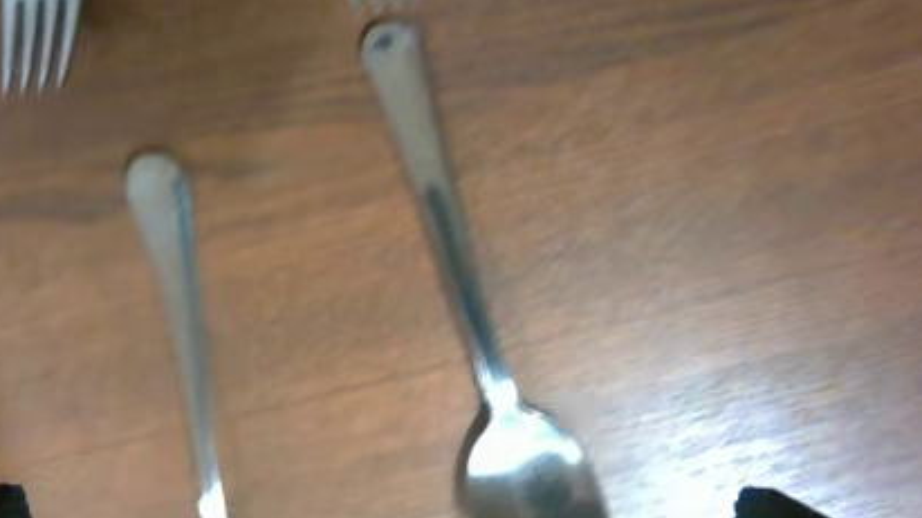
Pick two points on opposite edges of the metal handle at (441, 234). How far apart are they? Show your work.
Actual size ≈ 12.4 cm
Endpoints: (384, 22), (487, 403)
Size in pixels = √((487 - 384)² + (403 - 22)²) = 395 px
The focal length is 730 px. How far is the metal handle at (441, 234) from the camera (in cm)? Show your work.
Distance from the camera = focal length × actual size / size in pixels = 730 × 12.4 / 395 = 22.9 cm
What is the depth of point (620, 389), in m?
0.232
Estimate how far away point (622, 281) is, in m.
0.228
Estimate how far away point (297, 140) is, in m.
0.227
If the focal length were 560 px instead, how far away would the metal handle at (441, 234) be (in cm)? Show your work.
Distance from the camera = focal length × actual size / size in pixels = 560 × 12.4 / 395 = 17.6 cm
